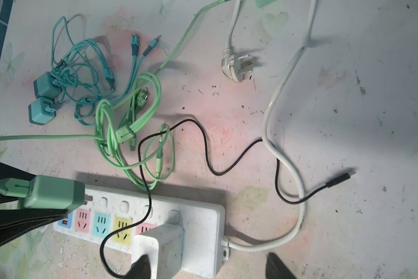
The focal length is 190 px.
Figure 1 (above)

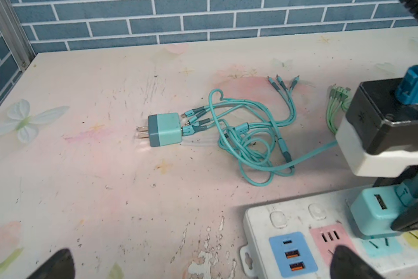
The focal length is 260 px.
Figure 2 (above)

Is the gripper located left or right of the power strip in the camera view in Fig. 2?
left

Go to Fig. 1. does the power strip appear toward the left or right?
left

